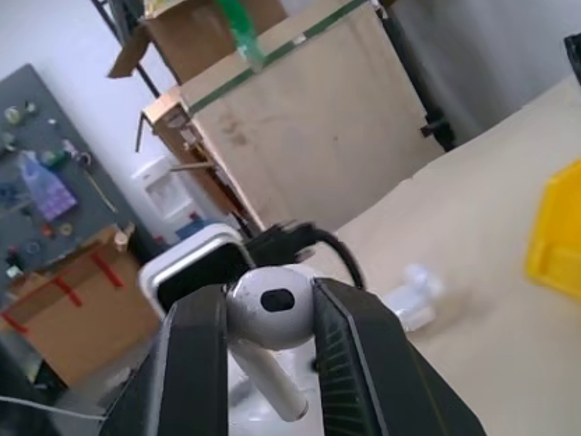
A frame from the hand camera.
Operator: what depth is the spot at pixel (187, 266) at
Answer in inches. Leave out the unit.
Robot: 9.1
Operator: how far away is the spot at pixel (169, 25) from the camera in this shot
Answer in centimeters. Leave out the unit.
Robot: 104.3
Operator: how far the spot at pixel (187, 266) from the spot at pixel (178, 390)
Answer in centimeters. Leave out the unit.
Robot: 16.8
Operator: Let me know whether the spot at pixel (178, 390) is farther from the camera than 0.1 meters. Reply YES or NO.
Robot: NO
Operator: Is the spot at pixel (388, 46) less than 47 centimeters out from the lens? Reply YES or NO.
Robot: NO
